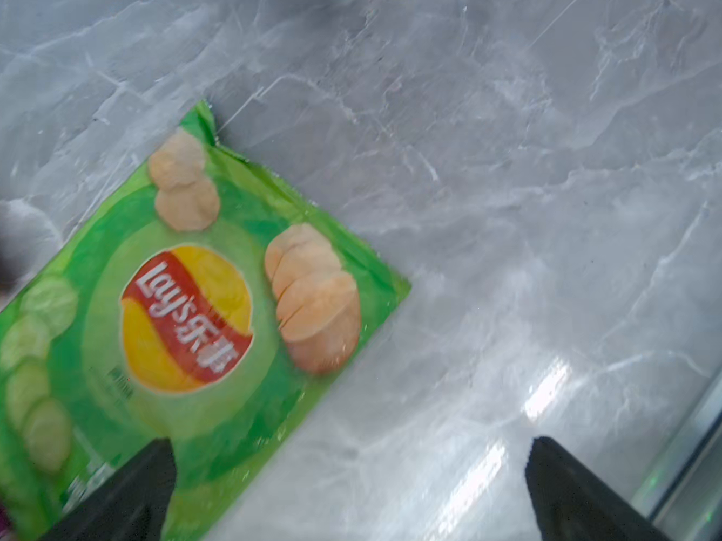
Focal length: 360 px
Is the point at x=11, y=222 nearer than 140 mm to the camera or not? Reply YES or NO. NO
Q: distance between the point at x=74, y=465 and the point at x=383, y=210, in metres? 0.208 m
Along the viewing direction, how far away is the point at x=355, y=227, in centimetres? 21.7 cm
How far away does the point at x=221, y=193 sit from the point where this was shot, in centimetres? 21.3 cm
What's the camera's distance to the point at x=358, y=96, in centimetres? 22.6 cm
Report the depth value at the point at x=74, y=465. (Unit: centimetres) 18.8 cm
